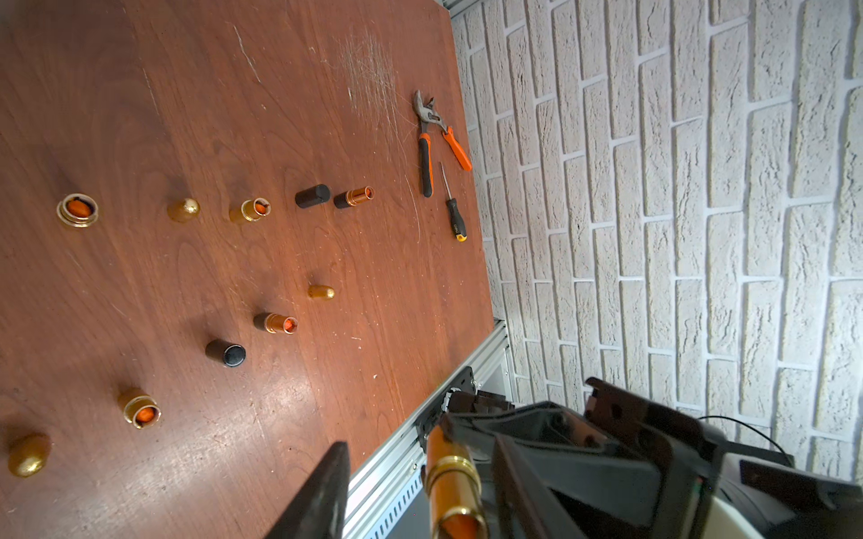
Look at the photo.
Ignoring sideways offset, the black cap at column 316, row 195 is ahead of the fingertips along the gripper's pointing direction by 29.6 centimeters.
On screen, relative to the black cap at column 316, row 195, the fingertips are lower.
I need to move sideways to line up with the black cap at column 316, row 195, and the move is 12.8 centimeters to the left.
